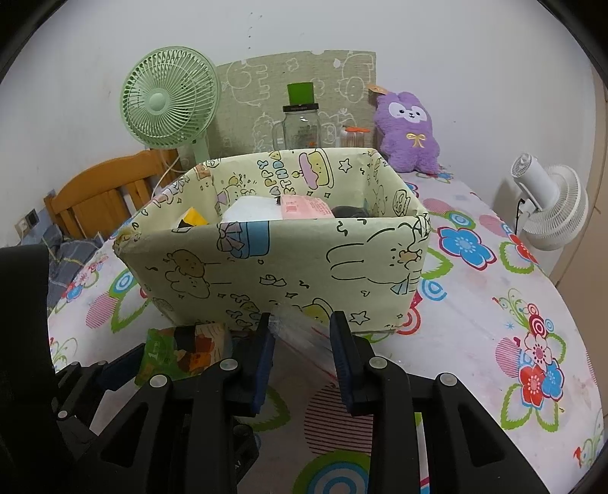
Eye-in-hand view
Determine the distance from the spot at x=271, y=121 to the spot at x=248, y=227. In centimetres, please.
53.4 centimetres.
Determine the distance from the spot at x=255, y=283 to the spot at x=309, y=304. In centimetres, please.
3.5 centimetres.
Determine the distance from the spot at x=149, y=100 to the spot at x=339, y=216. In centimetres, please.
40.2 centimetres.
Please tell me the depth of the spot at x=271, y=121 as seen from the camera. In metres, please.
0.517 metres.
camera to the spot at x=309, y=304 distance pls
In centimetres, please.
14.2 centimetres.
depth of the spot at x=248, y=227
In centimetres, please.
10.7 centimetres.
